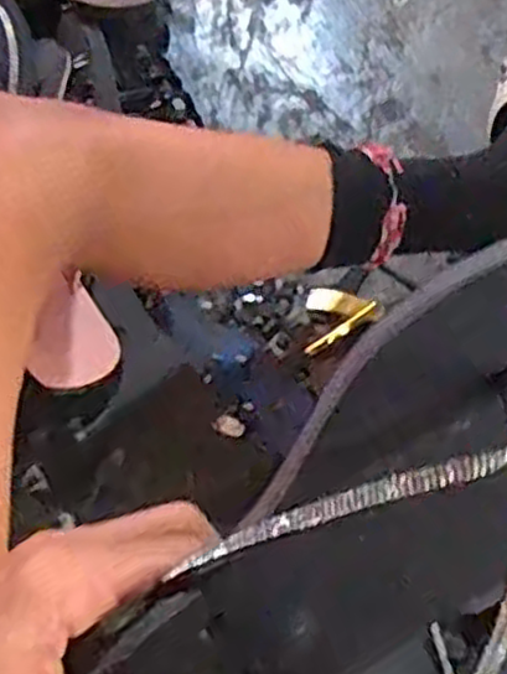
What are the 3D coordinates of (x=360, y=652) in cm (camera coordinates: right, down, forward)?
(3.7, 10.5, 30.6)

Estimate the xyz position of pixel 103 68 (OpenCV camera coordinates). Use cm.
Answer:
(-11.4, -20.6, 66.4)

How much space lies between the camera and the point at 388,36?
2.390ft

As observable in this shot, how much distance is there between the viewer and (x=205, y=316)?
25.84 inches

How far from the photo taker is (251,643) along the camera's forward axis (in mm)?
304

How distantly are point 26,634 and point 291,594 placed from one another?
0.08 m

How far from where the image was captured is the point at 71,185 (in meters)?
0.46

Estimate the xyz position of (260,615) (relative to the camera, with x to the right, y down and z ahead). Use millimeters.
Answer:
(4, 90, 302)

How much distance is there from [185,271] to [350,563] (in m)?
0.26

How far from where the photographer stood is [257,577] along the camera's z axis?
30.0 centimetres

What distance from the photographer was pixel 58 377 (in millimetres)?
608

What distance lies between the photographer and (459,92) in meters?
0.70

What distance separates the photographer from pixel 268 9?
0.74m

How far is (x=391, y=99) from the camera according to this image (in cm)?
70.9
